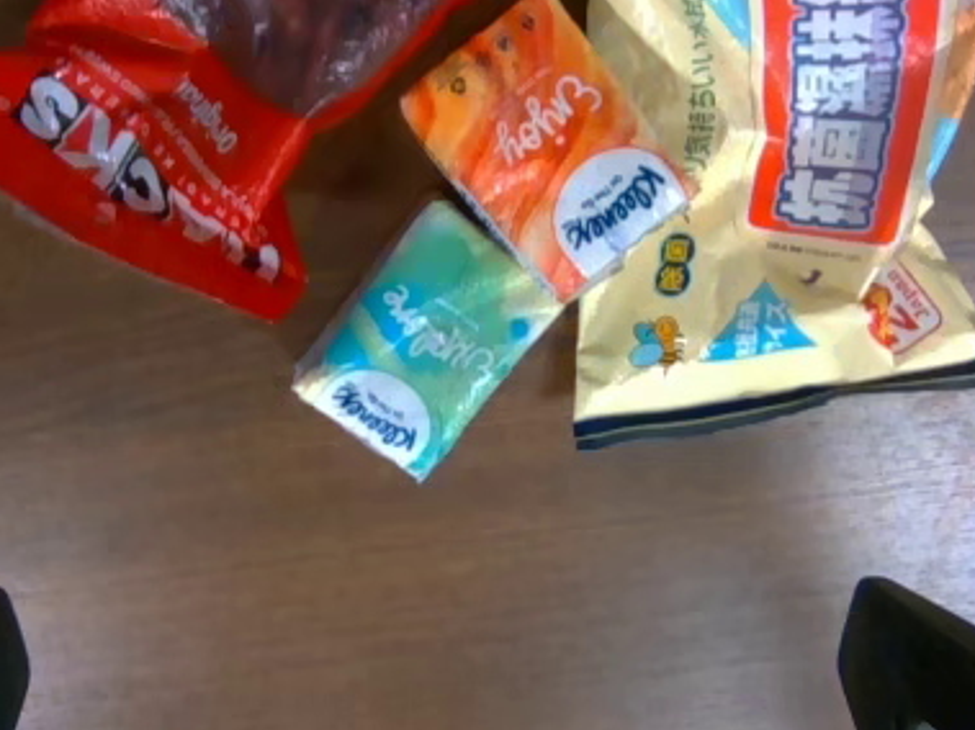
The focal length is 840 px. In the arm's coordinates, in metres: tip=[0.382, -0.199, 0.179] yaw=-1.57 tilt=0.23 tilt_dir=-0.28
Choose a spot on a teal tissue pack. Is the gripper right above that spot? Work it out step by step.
Teal tissue pack: at (418, 335)
Spot straight below the gripper: (403, 325)
Error right in the picture ≈ 0.004 m
Error up in the picture ≈ -0.003 m
Picture right, in the arm's axes = (cos(yaw), sin(yaw)) = (cos(-1.57), sin(-1.57)) = (0.001, -1.000)
Picture up, in the arm's axes = (-sin(yaw), cos(yaw)) = (1.000, 0.001)
Move = error right × picture right + error up × picture up = 0.004 × (0.001, -1.000) + (-0.003) × (1.000, 0.001) = (-0.003, -0.004) m
Target = tip + move = (0.382, -0.199) + (-0.003, -0.004) = (0.379, -0.203) m
Length of the move = √((-0.003)² + (-0.004)²) = 0.005 m
Lined up (within 0.02 m)? 0.005 < 0.02, so yes
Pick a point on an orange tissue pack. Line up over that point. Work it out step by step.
Orange tissue pack: at (544, 129)
Spot straight below the gripper: (403, 325)
Error right in the picture ≈ 0.038 m
Error up in the picture ≈ 0.056 m
Picture right, in the arm's axes = (cos(yaw), sin(yaw)) = (cos(-1.57), sin(-1.57)) = (0.001, -1.000)
Picture up, in the arm's axes = (-sin(yaw), cos(yaw)) = (1.000, 0.001)
Move = error right × picture right + error up × picture up = 0.038 × (0.001, -1.000) + 0.056 × (1.000, 0.001) = (0.056, -0.038) m
Target = tip + move = (0.382, -0.199) + (0.056, -0.038) = (0.438, -0.237) m
Length of the move = √(0.056² + (-0.038)²) = 0.068 m
Already lined up (within 0.02 m)? 0.068 ≥ 0.02, so no
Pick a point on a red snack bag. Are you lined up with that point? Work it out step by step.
Red snack bag: at (232, 50)
Spot straight below the gripper: (403, 325)
Error right in the picture ≈ -0.046 m
Error up in the picture ≈ 0.077 m
Picture right, in the arm's axes = (cos(yaw), sin(yaw)) = (cos(-1.57), sin(-1.57)) = (0.001, -1.000)
Picture up, in the arm's axes = (-sin(yaw), cos(yaw)) = (1.000, 0.001)
Move = error right × picture right + error up × picture up = -0.046 × (0.001, -1.000) + 0.077 × (1.000, 0.001) = (0.077, 0.046) m
Target = tip + move = (0.382, -0.199) + (0.077, 0.046) = (0.459, -0.153) m
Length of the move = √(0.077² + 0.046²) = 0.090 m
Lined up (within 0.02 m)? 0.090 ≥ 0.02, so no
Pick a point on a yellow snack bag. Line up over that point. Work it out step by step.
Yellow snack bag: at (811, 155)
Spot straight below the gripper: (403, 325)
Error right in the picture ≈ 0.119 m
Error up in the picture ≈ 0.050 m
Picture right, in the arm's axes = (cos(yaw), sin(yaw)) = (cos(-1.57), sin(-1.57)) = (0.001, -1.000)
Picture up, in the arm's axes = (-sin(yaw), cos(yaw)) = (1.000, 0.001)
Move = error right × picture right + error up × picture up = 0.119 × (0.001, -1.000) + 0.050 × (1.000, 0.001) = (0.050, -0.119) m
Target = tip + move = (0.382, -0.199) + (0.050, -0.119) = (0.432, -0.318) m
Length of the move = √(0.050² + (-0.119)²) = 0.129 m
Already lined up (within 0.02 m)? 0.129 ≥ 0.02, so no
